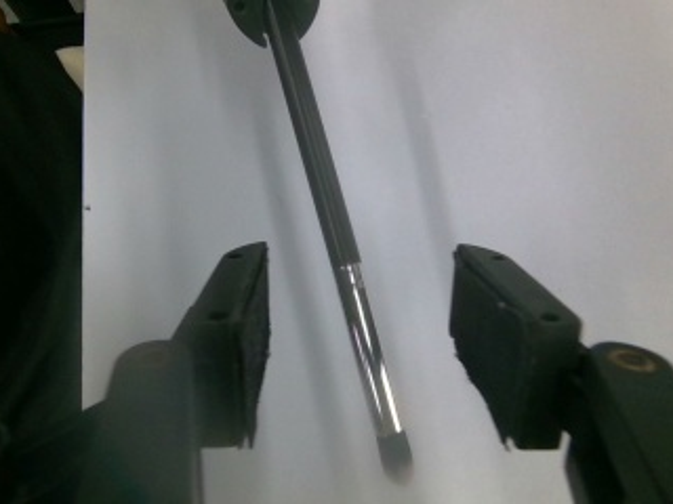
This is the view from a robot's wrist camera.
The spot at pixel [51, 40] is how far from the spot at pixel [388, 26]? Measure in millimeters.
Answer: roughly 284 mm
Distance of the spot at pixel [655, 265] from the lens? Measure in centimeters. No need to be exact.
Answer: roughly 17 cm
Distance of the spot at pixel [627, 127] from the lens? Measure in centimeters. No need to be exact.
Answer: roughly 17 cm
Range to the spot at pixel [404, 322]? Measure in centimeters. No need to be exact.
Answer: roughly 17 cm
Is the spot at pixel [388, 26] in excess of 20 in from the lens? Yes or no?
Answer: no
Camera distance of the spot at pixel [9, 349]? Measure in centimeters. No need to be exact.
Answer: roughly 22 cm
